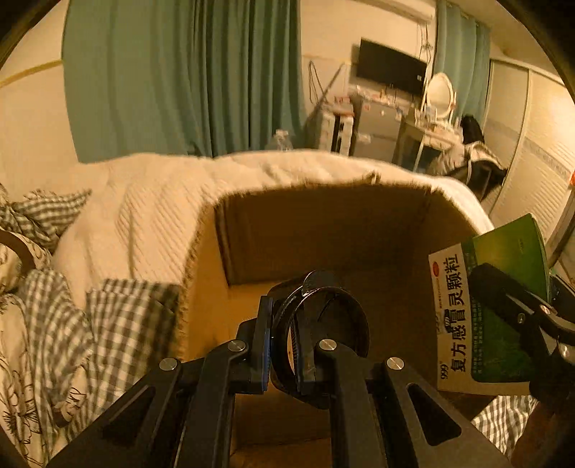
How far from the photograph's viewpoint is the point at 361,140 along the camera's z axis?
5.050 feet

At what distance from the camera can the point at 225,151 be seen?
1.76 metres

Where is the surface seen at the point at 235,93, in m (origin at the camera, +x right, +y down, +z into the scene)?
(-0.344, -1.191, 1.399)

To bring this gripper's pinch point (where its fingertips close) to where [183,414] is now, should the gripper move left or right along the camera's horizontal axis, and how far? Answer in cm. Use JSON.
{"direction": "left", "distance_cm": 3.2}

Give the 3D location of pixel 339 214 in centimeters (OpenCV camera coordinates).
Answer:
(5.9, -3.1, 21.2)

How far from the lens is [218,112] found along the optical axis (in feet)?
4.92

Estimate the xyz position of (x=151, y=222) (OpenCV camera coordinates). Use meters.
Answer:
(-0.201, -0.037, 0.304)

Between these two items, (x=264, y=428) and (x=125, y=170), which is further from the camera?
(x=125, y=170)

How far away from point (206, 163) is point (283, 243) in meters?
0.33

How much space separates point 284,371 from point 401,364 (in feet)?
0.18

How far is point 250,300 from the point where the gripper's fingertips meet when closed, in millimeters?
135

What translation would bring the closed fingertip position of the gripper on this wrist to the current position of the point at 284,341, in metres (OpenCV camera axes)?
(0.003, 0.009, -0.034)

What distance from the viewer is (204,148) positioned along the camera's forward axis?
163.8 cm

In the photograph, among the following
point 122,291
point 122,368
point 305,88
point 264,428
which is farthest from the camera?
point 305,88

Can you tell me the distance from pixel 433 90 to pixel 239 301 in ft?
7.88

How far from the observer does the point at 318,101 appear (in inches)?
63.30

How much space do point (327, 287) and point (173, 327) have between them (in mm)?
188

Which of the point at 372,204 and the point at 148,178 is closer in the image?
the point at 372,204

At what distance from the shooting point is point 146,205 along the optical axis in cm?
32.5

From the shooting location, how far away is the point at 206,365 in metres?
0.07

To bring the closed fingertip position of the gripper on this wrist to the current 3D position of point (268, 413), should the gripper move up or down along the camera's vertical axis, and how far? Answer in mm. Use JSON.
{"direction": "down", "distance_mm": 137}

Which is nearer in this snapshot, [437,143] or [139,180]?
[139,180]

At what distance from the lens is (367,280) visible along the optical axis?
26.8cm

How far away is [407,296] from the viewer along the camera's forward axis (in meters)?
0.25

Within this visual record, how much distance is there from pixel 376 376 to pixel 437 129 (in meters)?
2.19

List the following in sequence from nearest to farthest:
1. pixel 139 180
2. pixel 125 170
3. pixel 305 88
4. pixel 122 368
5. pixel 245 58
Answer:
pixel 122 368
pixel 139 180
pixel 125 170
pixel 245 58
pixel 305 88

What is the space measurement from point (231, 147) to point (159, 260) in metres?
1.71
